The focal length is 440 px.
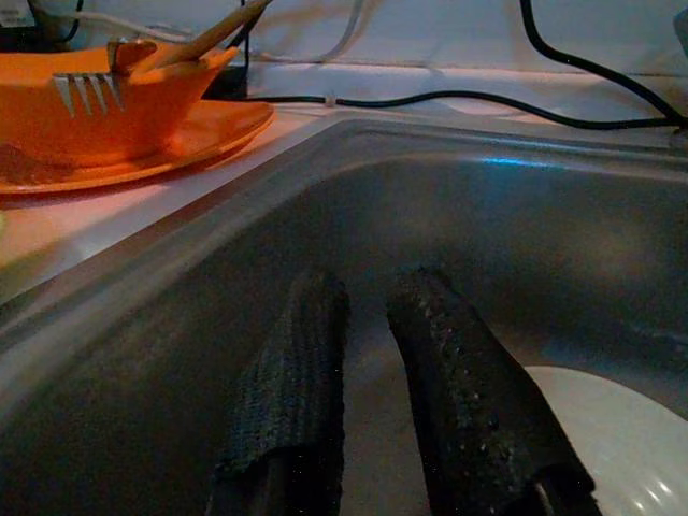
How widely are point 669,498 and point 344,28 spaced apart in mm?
400

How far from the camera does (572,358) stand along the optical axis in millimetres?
319

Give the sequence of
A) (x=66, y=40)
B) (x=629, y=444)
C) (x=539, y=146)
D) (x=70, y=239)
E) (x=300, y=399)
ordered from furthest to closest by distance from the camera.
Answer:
(x=66, y=40)
(x=539, y=146)
(x=629, y=444)
(x=70, y=239)
(x=300, y=399)

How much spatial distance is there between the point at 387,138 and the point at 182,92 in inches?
5.74

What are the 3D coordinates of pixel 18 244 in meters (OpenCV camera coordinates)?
(-0.145, -0.004, 0.195)

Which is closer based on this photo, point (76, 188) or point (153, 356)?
point (153, 356)

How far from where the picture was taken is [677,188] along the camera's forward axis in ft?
0.840

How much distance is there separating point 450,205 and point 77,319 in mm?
237

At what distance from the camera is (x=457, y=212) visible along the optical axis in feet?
1.003

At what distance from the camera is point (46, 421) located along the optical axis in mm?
127

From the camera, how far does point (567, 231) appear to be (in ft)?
0.947

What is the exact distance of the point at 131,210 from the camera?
0.736 feet

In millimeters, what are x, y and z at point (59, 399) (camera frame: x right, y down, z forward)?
(-86, 45, 132)

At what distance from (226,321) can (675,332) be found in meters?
0.296

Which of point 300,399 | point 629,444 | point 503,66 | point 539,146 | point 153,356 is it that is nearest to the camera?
point 300,399

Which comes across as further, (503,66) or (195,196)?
(503,66)

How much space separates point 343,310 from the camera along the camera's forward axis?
0.287 feet

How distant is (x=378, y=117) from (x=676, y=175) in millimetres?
214

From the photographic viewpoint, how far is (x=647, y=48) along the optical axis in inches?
11.69

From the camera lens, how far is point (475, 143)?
306 millimetres

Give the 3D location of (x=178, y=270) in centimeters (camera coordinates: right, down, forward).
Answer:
(-6.9, 0.8, 18.3)

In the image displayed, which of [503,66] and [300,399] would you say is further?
[503,66]

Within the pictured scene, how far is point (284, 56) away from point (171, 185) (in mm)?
233
